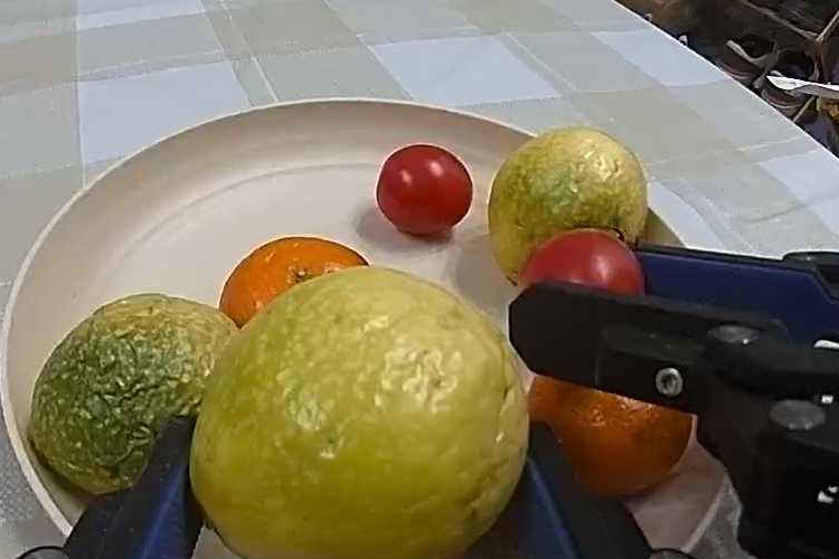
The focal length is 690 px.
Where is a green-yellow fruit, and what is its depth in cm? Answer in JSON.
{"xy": [365, 428], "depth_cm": 10.5}
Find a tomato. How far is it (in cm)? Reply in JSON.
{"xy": [421, 191], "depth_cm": 25.5}
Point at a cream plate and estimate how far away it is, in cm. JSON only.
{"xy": [166, 221], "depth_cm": 25.9}
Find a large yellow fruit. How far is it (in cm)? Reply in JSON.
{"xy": [564, 180], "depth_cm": 22.1}
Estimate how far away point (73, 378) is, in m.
0.152
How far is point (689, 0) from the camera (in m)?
1.790
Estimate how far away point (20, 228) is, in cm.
26.9
